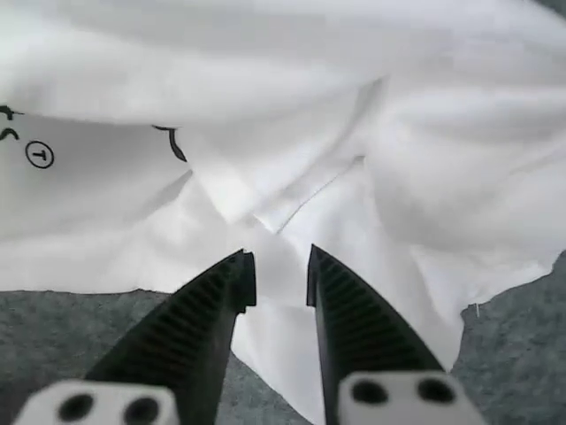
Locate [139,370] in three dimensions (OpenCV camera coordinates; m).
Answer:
(-0.029, 0.034, 0.083)

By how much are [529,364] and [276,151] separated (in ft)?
0.556

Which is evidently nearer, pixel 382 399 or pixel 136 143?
pixel 382 399

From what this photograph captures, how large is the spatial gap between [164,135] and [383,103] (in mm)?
88

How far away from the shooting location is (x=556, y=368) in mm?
204

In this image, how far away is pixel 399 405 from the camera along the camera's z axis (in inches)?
2.85

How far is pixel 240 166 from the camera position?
0.166m

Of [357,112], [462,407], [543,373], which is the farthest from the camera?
[543,373]

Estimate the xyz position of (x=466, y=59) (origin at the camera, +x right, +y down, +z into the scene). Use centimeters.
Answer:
(6.8, -5.3, 14.6)

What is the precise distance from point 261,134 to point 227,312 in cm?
7.7

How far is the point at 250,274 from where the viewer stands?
0.421 feet

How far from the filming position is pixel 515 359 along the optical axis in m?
0.203

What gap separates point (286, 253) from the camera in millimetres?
177

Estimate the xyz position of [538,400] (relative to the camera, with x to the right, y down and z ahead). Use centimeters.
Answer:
(14.0, 10.4, 21.4)

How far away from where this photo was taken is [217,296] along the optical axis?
0.111 m

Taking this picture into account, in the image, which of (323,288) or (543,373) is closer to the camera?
(323,288)

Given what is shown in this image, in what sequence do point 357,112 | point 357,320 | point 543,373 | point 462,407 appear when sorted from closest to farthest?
1. point 462,407
2. point 357,320
3. point 357,112
4. point 543,373

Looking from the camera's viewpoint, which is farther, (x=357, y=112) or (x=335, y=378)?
(x=357, y=112)

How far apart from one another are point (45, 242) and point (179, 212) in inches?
2.66

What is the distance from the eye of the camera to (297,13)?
13.9 centimetres

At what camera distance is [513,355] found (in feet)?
0.663

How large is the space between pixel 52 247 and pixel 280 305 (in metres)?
0.110

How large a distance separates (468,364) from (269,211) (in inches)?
5.21
